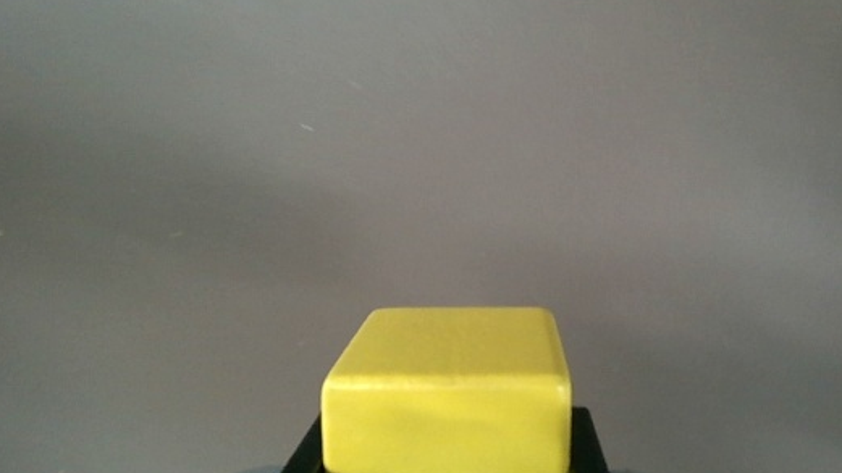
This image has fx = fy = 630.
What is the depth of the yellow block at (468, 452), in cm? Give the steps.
True span: about 5.0 cm
Edge pixels: (324, 452), (568, 452)
Span in pixels = 568 - 324 = 244 px
Depth = focal length * true span / span in pixels = 630 * 5.0 / 244 = 12.9 cm
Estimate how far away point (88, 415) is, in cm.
35.9
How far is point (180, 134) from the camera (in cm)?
32.8
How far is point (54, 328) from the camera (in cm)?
35.0
